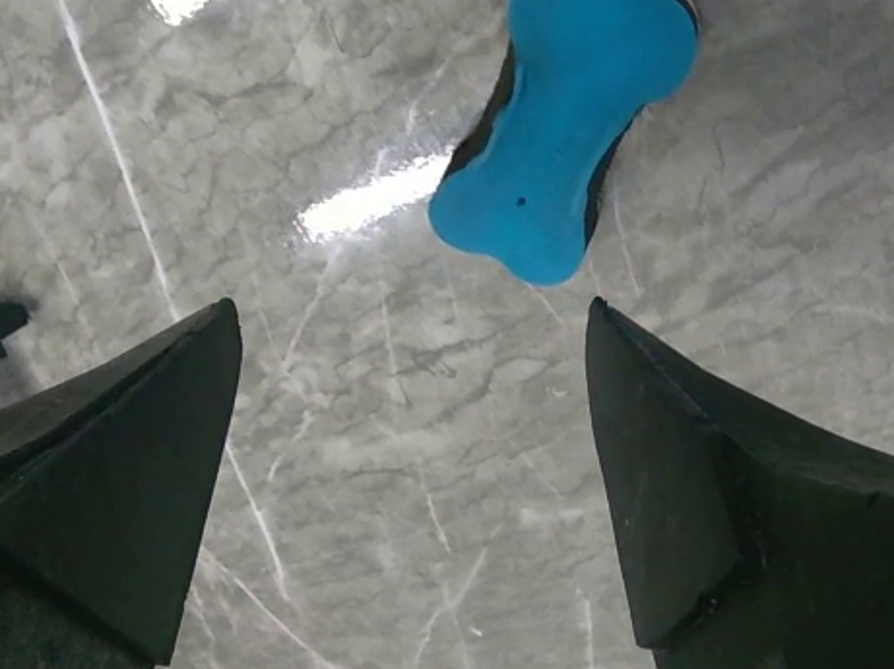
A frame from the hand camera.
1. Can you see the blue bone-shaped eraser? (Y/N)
Y
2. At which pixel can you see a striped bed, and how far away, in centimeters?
not visible
